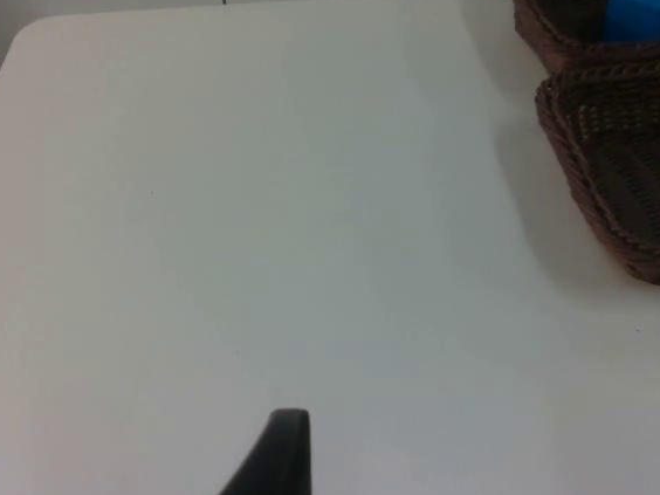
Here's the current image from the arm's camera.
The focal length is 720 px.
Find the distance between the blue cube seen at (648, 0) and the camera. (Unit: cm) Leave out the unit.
59.4
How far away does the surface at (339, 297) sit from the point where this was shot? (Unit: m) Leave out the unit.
0.497
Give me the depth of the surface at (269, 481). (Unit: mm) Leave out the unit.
89
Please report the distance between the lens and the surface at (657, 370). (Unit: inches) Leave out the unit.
17.6
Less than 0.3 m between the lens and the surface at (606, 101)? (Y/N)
N
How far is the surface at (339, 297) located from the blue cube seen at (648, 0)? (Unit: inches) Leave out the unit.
14.2
